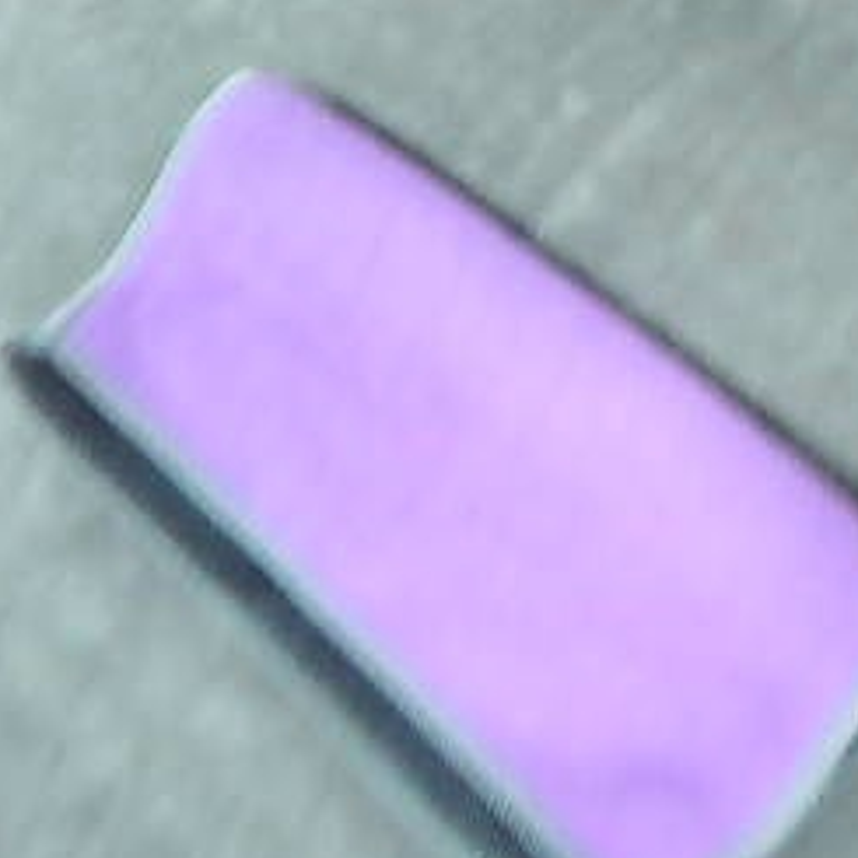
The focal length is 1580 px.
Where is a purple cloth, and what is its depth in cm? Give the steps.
Pixel: (646, 625)
Edge pixels: (340, 639), (629, 319)
Size in the image = sqrt((629 - 340)**2 + (639 - 319)**2) = 431 px
True size ~ 10.3 cm
Distance from the camera = focal length * true size / size in the image = 1580 * 10.3 / 431 = 37.8 cm
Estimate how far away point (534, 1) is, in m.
0.421
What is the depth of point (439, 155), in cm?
41.8
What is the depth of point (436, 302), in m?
0.391
